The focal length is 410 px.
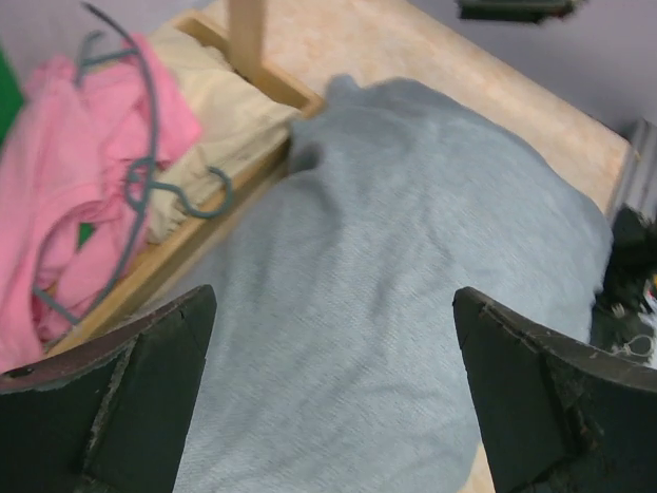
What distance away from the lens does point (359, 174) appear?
350 millimetres

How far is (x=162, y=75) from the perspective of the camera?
48.6 centimetres

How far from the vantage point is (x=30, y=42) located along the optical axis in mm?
474

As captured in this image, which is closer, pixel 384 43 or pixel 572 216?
pixel 572 216

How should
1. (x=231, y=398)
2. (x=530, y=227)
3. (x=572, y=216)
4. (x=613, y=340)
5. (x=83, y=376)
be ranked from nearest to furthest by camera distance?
(x=83, y=376), (x=231, y=398), (x=530, y=227), (x=572, y=216), (x=613, y=340)

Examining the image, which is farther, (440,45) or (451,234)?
(440,45)

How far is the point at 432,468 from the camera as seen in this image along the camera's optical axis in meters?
0.314

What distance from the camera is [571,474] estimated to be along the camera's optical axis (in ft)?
0.253

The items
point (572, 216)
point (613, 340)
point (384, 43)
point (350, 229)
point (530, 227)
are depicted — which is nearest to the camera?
point (350, 229)

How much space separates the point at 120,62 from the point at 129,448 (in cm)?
48.8

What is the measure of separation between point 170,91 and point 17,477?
1.629 ft

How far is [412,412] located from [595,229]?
32.3 cm

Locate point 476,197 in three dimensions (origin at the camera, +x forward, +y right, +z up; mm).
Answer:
(358, 126, 42)

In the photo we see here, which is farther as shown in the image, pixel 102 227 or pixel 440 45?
pixel 440 45

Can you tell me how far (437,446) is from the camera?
311 mm

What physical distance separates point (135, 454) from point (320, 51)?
66.2cm

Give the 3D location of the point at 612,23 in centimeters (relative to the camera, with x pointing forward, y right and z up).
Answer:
(64.9, 45.1, 35.3)

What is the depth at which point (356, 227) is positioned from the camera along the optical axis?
12.77 inches

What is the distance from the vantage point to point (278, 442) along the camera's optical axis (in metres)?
0.268

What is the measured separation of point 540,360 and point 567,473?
0.070ft

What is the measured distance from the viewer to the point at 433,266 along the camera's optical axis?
1.053ft

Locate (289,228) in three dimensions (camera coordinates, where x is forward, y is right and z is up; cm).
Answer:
(33.0, -3.4, 1.5)

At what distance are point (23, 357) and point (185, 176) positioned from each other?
0.757ft
